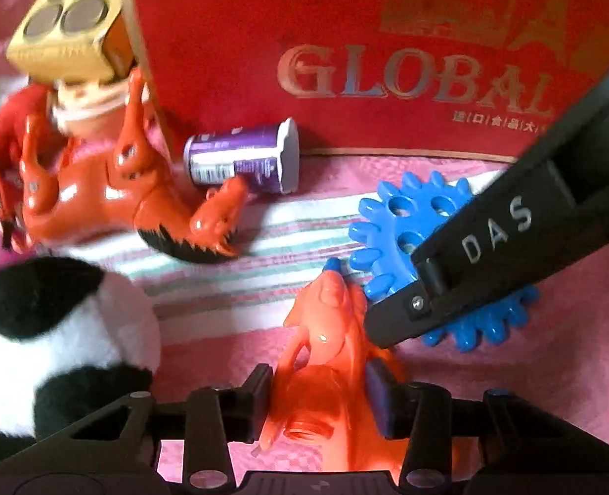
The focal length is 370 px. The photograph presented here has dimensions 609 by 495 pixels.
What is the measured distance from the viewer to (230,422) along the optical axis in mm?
96

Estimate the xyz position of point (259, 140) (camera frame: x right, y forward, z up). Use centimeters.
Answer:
(-2.7, 21.3, 6.4)

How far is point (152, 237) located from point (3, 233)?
11.1cm

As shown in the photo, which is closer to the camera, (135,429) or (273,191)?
(135,429)

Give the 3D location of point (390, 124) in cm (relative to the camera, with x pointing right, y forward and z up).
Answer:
(5.9, 24.3, 8.7)

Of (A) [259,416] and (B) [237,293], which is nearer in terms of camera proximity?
(A) [259,416]

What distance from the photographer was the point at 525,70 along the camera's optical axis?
0.647 feet

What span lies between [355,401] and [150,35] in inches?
8.47

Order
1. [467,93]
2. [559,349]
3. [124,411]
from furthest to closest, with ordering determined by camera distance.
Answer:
[467,93]
[559,349]
[124,411]

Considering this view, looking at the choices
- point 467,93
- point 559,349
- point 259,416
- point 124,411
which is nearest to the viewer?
point 124,411

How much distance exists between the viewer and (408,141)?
0.840 feet

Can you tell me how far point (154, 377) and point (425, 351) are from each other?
148 millimetres

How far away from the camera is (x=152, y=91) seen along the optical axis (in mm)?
206

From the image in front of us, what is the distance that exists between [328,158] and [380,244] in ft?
0.287

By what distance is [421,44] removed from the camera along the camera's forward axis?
19.0 cm

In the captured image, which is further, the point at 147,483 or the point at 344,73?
the point at 344,73

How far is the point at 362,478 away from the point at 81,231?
215 millimetres

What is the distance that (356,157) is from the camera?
267mm

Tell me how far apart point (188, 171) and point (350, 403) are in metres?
0.169

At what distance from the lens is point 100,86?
24.5 cm

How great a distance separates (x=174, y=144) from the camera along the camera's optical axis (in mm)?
243

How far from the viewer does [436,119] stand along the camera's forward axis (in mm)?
238

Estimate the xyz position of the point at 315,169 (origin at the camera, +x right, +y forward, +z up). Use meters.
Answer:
(0.007, 0.260, 0.056)
